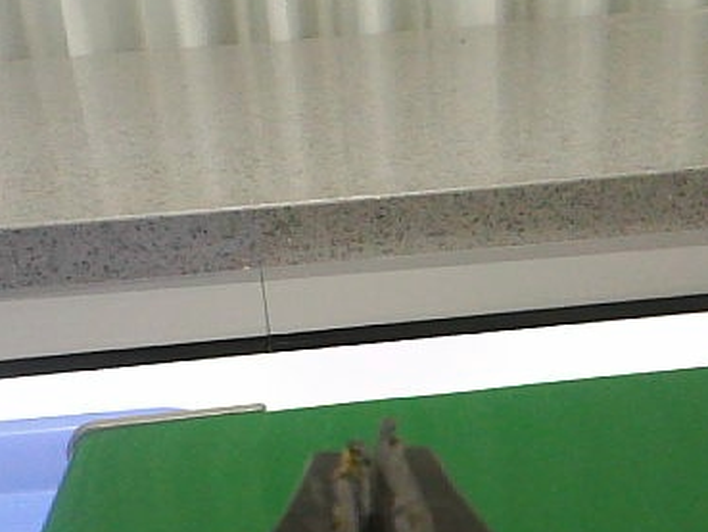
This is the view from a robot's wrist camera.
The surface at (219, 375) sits 21.6 in from the camera.
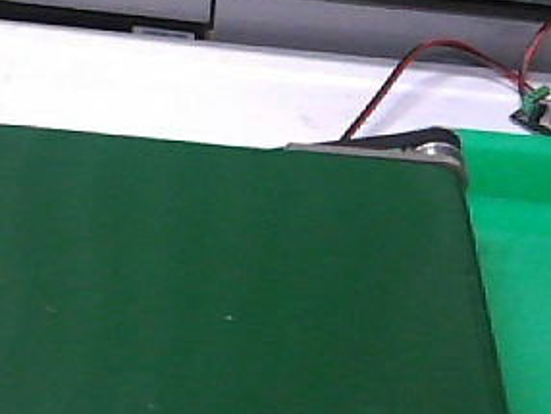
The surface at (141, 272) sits 13.4 in from the camera.
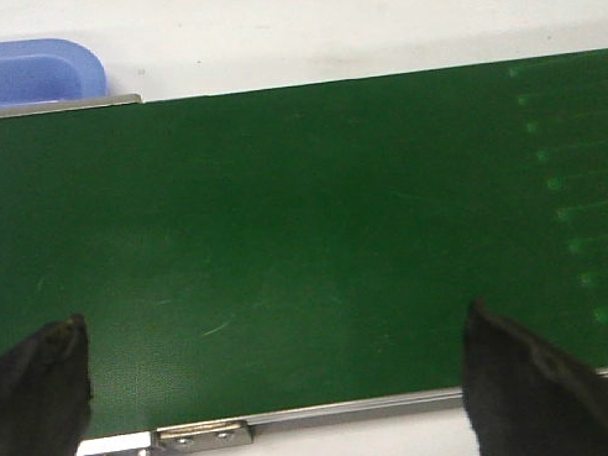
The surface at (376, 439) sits 11.2 in from the camera.
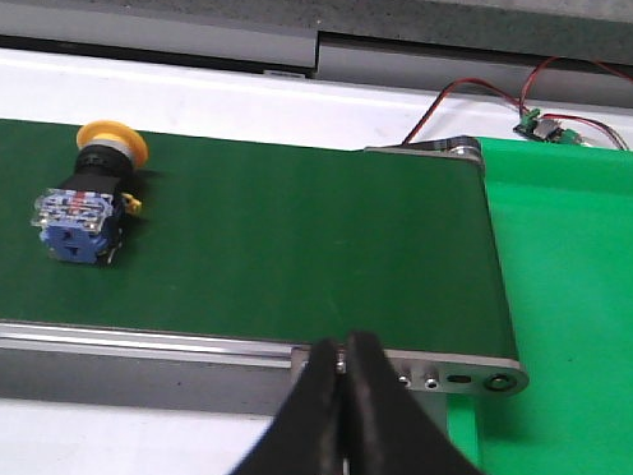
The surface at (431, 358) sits 11.6 in from the camera.
